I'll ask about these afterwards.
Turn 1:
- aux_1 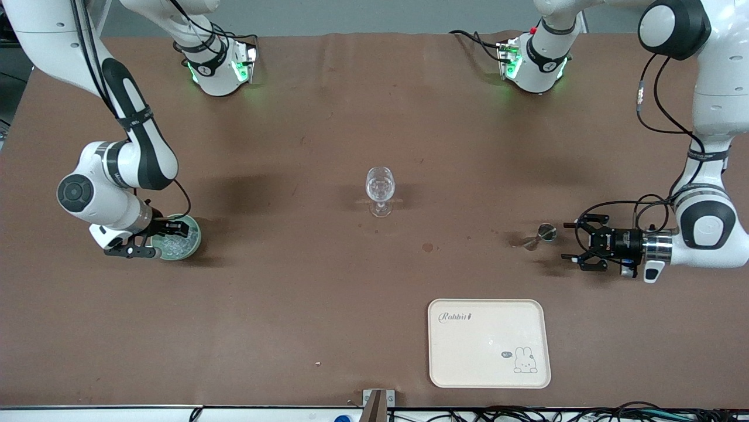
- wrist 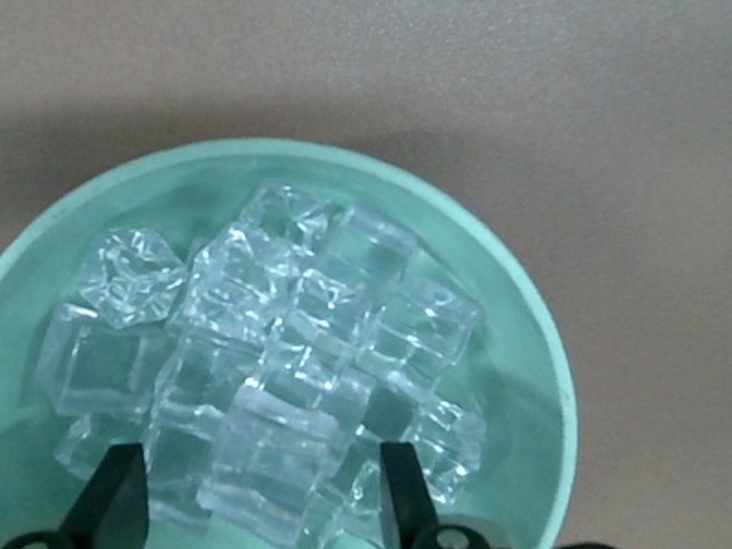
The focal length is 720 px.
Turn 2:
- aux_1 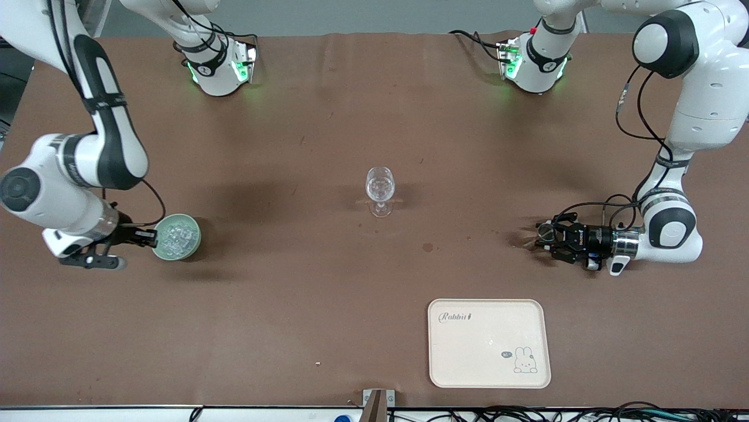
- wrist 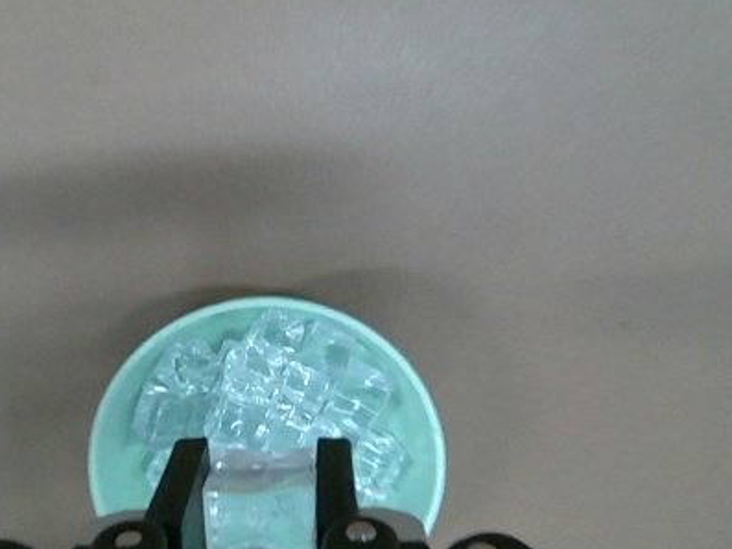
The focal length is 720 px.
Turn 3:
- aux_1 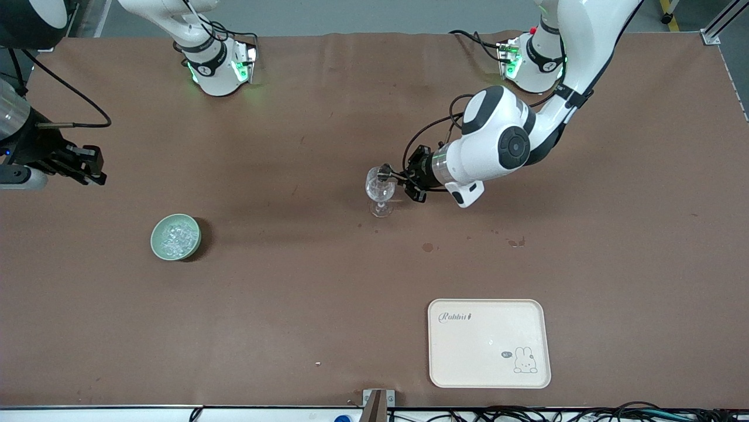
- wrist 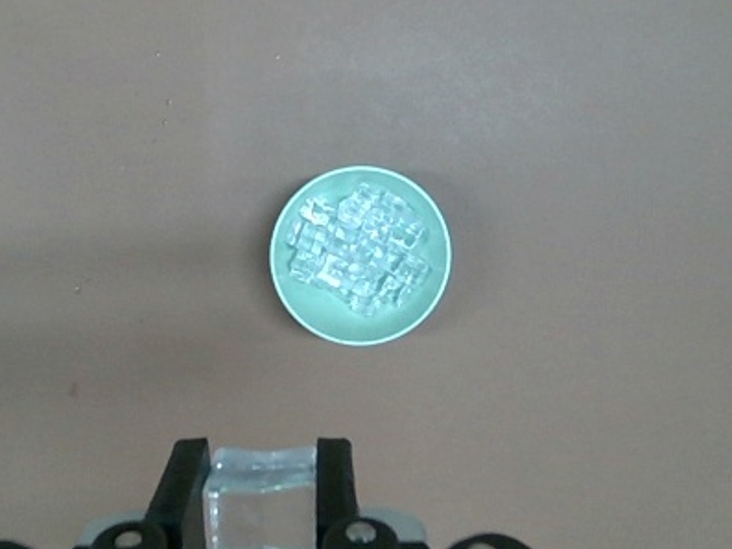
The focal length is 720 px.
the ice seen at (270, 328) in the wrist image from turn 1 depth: 17 centimeters
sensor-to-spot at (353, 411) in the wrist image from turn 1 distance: 18 centimeters
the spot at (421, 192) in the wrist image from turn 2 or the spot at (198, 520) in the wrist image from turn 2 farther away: the spot at (421, 192) in the wrist image from turn 2
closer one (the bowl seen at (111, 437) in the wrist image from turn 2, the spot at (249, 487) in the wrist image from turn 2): the spot at (249, 487) in the wrist image from turn 2
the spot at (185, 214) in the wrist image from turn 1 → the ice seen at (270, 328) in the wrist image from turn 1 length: 3 centimeters
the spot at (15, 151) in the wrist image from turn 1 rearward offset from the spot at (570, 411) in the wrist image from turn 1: 3 centimeters
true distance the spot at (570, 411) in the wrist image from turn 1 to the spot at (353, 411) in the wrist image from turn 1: 5 centimeters
